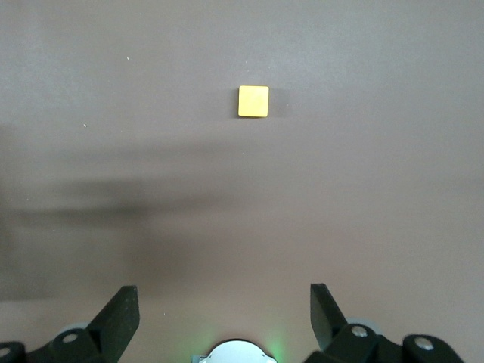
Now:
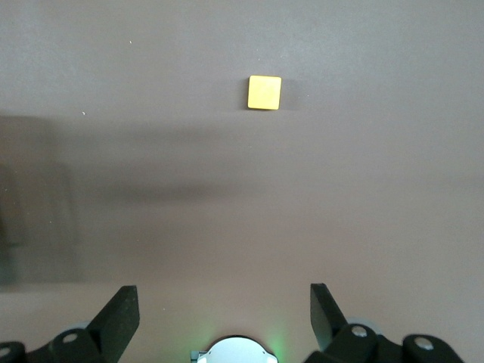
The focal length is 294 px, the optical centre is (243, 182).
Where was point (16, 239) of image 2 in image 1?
[20, 248]
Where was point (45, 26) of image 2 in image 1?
[49, 46]
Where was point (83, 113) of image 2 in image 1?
[84, 126]
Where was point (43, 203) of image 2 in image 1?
[47, 212]
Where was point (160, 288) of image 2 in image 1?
[160, 293]
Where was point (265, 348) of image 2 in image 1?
[264, 351]
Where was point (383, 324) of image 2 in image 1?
[380, 324]
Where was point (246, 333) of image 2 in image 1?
[246, 336]
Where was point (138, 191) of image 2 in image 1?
[136, 199]
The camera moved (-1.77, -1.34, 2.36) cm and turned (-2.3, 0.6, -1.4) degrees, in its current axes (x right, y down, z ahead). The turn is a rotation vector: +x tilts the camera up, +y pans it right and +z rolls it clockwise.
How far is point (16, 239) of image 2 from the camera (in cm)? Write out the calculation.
Match in image 1: (20, 248)
Lens distortion: small
With the camera's turn undone = (20, 248) rotated by (2.3, -0.6, 1.4) degrees = (15, 231)
Shift in y = 231 − 239 = -8 px, too small to triangulate
Estimated depth ≈ 59.5 cm
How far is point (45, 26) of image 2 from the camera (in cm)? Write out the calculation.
Match in image 1: (49, 46)
Lens distortion: small
With the camera's turn undone = (49, 46) rotated by (2.3, -0.6, 1.4) degrees = (44, 25)
Shift in x = 44 − 45 = -1 px, too small to triangulate
Estimated depth ≈ 47.6 cm
